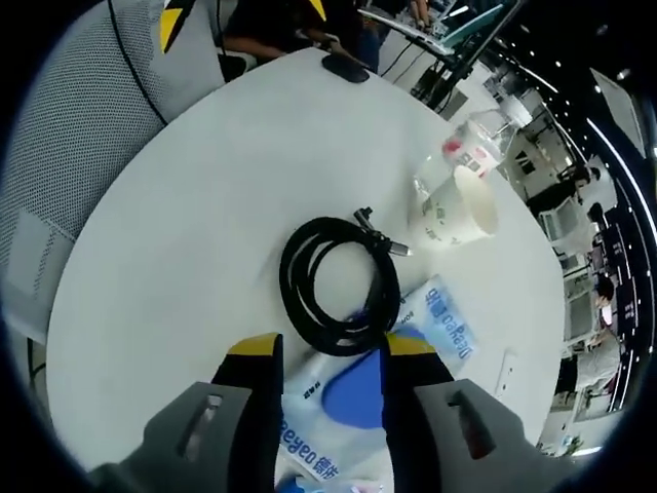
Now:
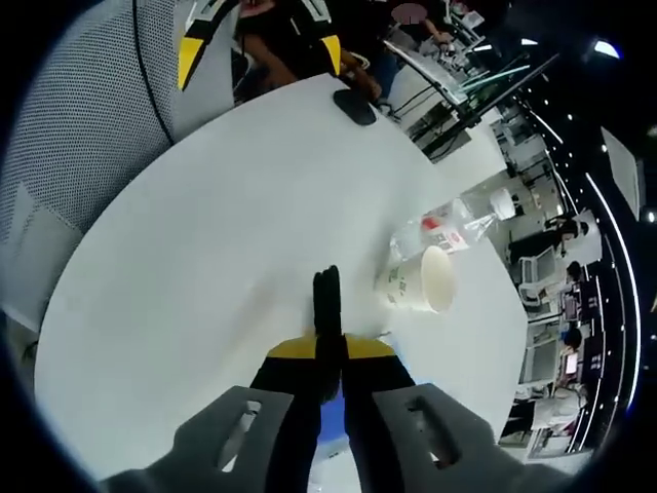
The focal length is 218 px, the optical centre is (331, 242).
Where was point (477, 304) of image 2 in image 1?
[514, 247]
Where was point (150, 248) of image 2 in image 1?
[151, 219]
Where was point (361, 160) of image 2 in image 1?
[365, 111]
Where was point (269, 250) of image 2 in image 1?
[284, 198]
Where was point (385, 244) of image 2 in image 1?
[409, 187]
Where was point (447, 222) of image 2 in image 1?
[468, 140]
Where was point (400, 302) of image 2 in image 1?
[443, 233]
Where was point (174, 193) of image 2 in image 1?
[173, 163]
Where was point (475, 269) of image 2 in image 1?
[504, 211]
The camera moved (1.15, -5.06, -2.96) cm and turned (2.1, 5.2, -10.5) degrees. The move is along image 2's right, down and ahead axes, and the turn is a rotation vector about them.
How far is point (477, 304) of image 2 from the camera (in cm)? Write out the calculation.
Match in image 1: (514, 247)
Lens distortion: too large to triangulate
Estimated depth ≈ 39.4 cm
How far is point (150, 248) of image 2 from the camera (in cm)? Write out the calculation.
Match in image 1: (151, 219)
Lens distortion: too large to triangulate
Estimated depth ≈ 15.8 cm
